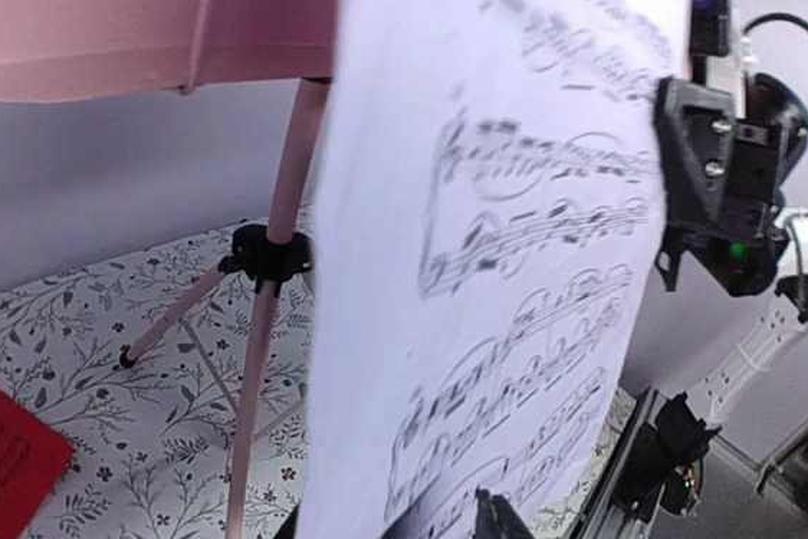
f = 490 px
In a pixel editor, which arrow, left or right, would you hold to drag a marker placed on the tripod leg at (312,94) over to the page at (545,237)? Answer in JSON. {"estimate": "right"}
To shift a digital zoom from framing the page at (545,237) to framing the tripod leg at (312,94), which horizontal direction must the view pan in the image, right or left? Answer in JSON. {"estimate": "left"}
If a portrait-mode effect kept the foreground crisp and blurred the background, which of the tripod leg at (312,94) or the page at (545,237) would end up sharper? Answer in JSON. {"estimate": "the page"}
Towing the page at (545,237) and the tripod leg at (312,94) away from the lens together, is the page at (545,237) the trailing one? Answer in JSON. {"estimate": "yes"}
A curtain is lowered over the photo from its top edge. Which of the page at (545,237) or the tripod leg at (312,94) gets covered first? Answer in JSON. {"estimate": "the tripod leg"}
